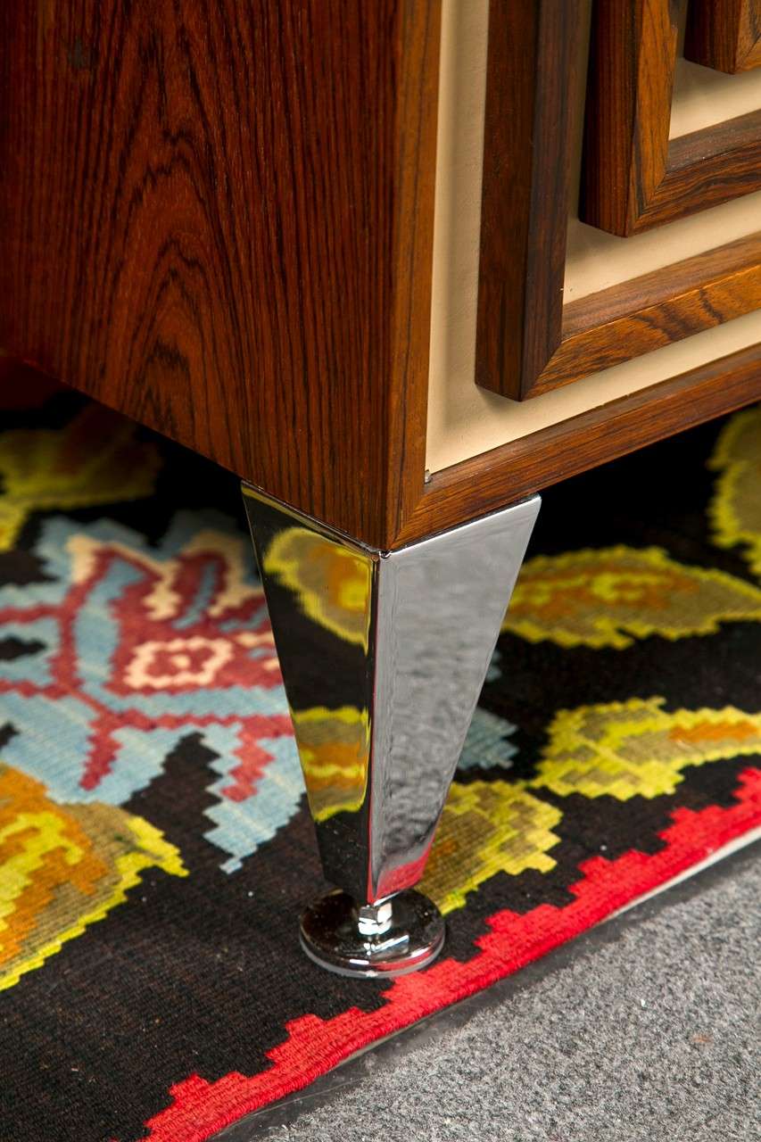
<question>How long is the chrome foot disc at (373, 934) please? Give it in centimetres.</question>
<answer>5.1 cm.</answer>
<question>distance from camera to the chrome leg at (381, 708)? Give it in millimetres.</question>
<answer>765 mm.</answer>
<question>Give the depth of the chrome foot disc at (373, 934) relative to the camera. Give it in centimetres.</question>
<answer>83.9 cm.</answer>
